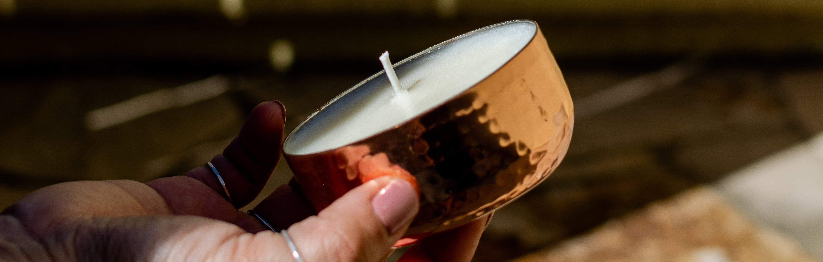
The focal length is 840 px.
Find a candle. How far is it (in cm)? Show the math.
Location: (444, 126)
Opposite edges: (293, 170), (567, 91)
Size in the image = sqrt((567 - 293)^2 + (170 - 91)^2) = 285 px
Actual size ≈ 8.3 cm
Distance from the camera = focal length * actual size / size in the image = 840 * 8.3 / 285 = 24.5 cm
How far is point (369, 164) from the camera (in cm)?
23.6
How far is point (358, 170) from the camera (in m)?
0.239
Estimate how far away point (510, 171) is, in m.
0.242
